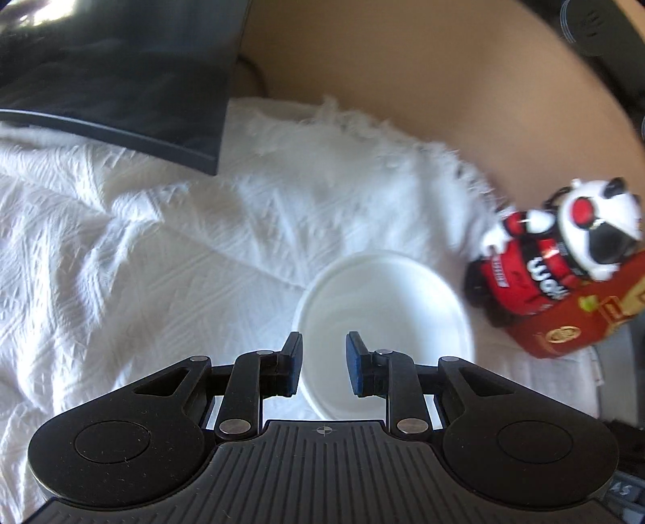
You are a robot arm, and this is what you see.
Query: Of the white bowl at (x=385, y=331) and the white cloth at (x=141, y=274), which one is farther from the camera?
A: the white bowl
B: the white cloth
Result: A
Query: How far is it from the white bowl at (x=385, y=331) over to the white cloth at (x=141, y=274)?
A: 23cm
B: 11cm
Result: A
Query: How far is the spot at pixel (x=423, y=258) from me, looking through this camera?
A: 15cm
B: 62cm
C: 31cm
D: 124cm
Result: C
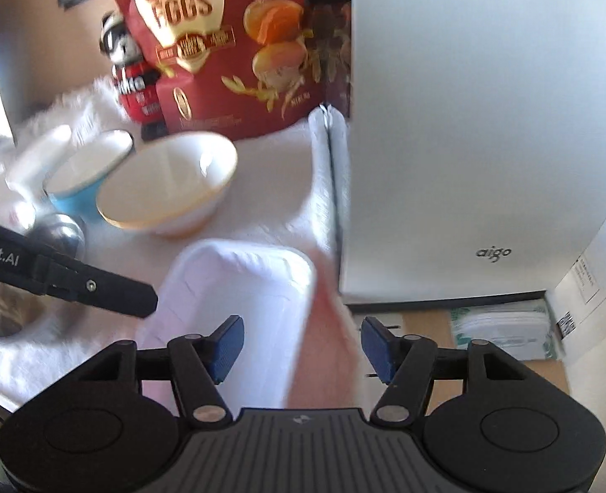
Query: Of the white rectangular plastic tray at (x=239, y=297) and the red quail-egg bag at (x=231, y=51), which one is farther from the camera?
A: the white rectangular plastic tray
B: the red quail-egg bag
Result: B
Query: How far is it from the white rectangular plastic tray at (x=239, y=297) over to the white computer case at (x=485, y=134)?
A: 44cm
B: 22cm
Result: B
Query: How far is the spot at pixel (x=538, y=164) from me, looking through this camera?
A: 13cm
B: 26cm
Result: A
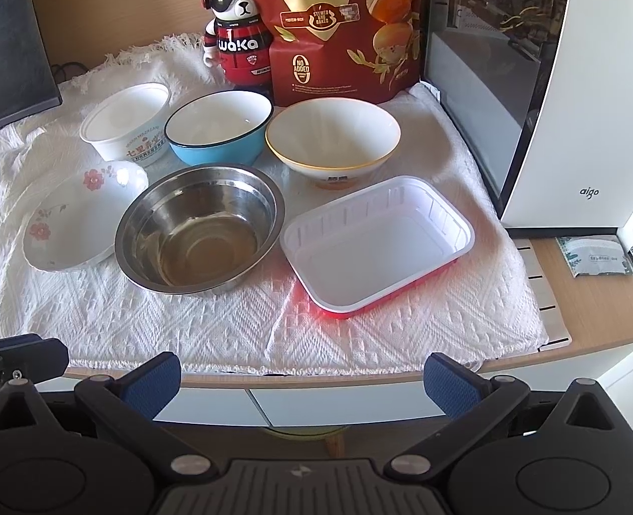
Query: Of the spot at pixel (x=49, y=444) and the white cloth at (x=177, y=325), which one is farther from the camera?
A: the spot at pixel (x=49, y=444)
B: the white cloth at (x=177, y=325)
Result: B
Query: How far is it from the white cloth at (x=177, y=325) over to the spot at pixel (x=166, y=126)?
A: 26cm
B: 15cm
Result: A
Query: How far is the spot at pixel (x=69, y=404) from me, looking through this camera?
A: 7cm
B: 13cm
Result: A
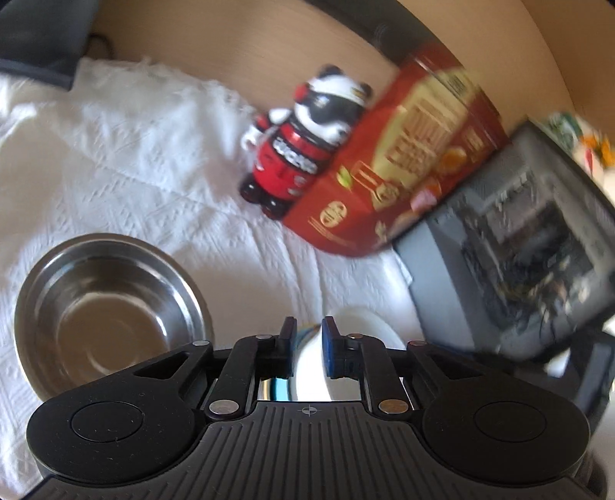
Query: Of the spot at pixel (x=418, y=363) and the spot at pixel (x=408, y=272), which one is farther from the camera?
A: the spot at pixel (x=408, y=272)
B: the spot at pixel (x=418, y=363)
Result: A
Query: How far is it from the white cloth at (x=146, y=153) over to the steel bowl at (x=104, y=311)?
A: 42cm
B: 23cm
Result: B
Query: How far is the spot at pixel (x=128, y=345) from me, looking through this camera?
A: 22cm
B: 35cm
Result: A
